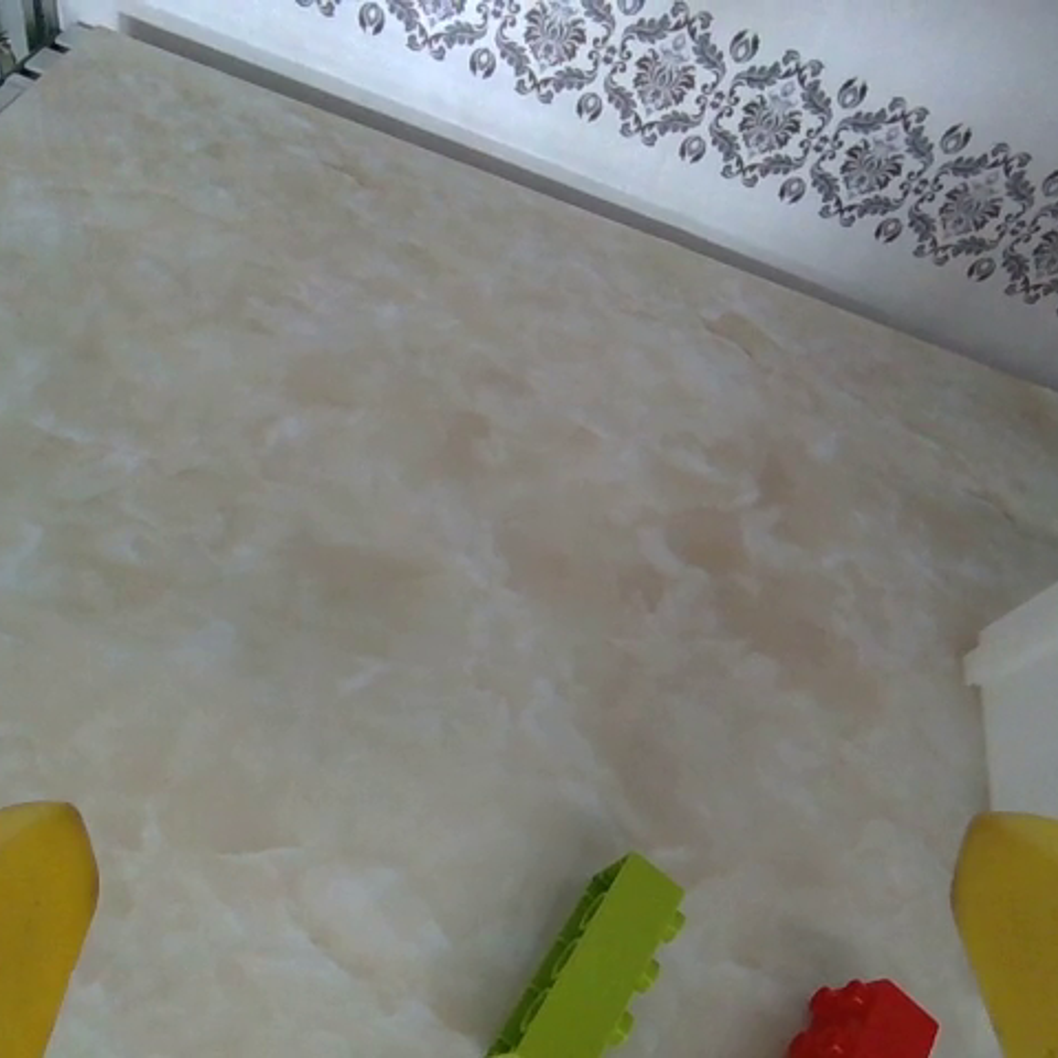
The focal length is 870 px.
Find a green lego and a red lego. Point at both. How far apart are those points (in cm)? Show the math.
Green lego: pixel (587, 970), depth ≈ 22.7 cm
Red lego: pixel (862, 1026), depth ≈ 24.2 cm
Difference in the image plane ≈ 8.3 cm
Depth difference = 24.2 - 22.7 = 1.5 cm
Straight-line distance = √(difference in the image plane² + depth difference²) = √(8.3² + 1.5²) = 8.4 cm
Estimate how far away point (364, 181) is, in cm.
43.5
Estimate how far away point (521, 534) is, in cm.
34.1
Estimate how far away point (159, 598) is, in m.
0.284
